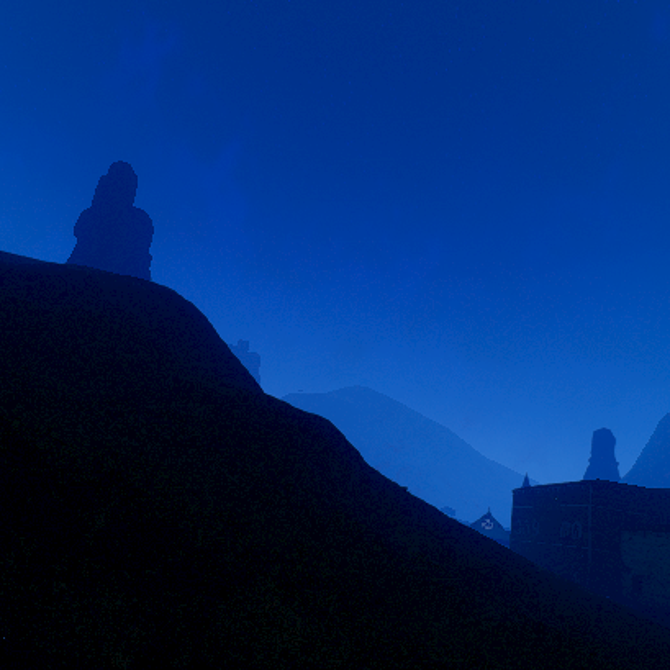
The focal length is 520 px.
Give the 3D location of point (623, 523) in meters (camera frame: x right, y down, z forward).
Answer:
(27.40, 18.21, 51.82)

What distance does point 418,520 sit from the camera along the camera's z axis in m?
35.8

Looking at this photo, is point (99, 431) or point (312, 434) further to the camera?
point (312, 434)

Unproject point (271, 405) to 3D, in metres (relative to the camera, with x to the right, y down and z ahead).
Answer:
(-4.04, 4.44, 32.23)

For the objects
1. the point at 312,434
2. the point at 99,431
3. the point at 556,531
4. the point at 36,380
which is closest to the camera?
the point at 99,431

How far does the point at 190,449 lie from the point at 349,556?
856 centimetres

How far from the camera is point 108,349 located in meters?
30.7

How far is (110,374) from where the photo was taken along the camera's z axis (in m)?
28.0

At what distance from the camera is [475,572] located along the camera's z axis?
96.5 ft

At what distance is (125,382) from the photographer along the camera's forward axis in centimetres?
2775

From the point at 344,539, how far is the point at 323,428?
1399 centimetres

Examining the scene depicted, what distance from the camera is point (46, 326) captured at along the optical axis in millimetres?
30111

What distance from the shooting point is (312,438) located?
3227cm

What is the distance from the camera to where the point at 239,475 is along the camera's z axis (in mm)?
23126

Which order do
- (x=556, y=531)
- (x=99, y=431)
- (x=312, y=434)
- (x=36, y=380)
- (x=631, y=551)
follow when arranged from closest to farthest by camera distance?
(x=99, y=431) < (x=36, y=380) < (x=312, y=434) < (x=631, y=551) < (x=556, y=531)

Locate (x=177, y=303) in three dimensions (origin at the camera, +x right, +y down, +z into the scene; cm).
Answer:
(-1415, -273, 4618)

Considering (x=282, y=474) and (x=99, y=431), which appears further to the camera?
(x=282, y=474)

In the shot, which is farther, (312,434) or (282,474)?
(312,434)

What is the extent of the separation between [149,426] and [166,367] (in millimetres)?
9682

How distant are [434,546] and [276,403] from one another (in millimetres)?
13120

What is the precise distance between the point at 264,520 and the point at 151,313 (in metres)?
27.2

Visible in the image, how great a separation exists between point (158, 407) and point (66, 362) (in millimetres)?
5797

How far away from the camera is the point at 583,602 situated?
1346 inches
